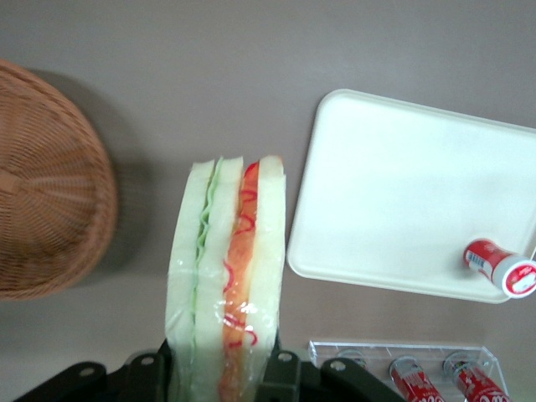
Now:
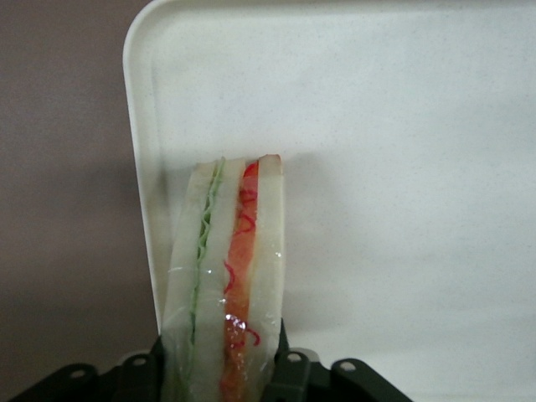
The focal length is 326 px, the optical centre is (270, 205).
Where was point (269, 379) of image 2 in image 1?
on the gripper
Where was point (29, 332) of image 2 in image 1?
hidden
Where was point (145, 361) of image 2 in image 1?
on the gripper
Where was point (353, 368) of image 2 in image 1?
on the gripper
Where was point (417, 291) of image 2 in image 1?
[405, 231]
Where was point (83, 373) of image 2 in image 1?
on the gripper
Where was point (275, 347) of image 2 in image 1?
on the gripper
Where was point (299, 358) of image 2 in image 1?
on the gripper
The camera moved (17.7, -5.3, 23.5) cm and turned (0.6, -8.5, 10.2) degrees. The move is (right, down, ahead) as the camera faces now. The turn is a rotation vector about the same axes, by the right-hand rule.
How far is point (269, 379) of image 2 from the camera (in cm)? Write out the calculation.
Match in image 1: it moves with the camera, so can't triangulate
Estimated depth ≈ 11.5 cm
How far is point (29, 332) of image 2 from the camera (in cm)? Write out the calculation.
Match in image 1: hidden, so can't triangulate
Estimated depth ≈ 22.7 cm
